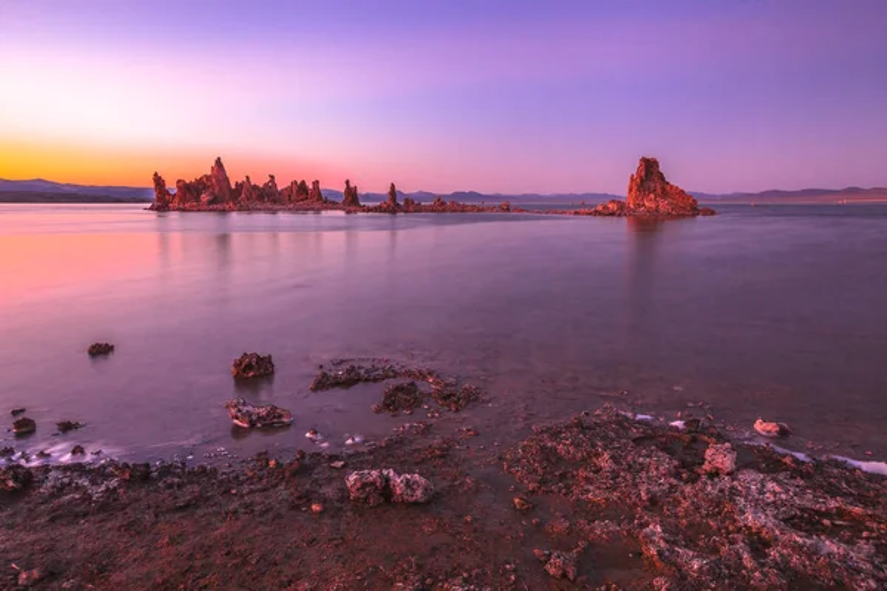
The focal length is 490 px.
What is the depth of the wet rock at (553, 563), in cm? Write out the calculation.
Opposite edges: (534, 554), (577, 560)
True size ≈ 32.4 cm
Size in pixels = √((577 - 534)² + (560 - 554)²) = 43 px
Depth = focal length · true size / size in pixels = 490 · 32.4 / 43 = 369.2 cm
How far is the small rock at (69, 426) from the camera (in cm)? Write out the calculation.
Opposite edges: (57, 430), (81, 424)
True size ≈ 31.6 cm
Size in pixels = √((81 - 57)² + (430 - 424)²) = 25 px
Depth = focal length · true size / size in pixels = 490 · 31.6 / 25 = 619.4 cm
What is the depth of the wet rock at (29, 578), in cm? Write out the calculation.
Opposite edges: (17, 579), (45, 575)
True size ≈ 20.7 cm
Size in pixels = √((45 - 17)² + (579 - 575)²) = 28 px
Depth = focal length · true size / size in pixels = 490 · 20.7 / 28 = 362.2 cm
